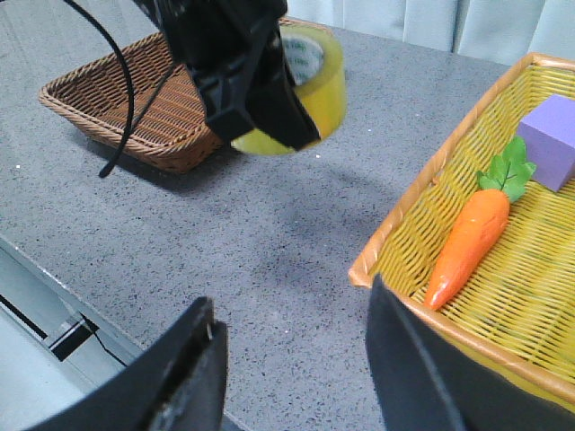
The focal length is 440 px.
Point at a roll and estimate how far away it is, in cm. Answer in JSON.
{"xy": [301, 85], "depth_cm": 32.1}
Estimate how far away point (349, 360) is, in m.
0.34
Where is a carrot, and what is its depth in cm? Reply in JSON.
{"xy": [467, 237], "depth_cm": 37.5}
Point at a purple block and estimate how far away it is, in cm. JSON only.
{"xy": [548, 138], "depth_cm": 41.6}
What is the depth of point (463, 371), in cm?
7.5
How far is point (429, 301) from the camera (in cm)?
35.0
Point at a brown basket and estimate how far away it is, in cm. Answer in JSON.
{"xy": [140, 102], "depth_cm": 62.4}
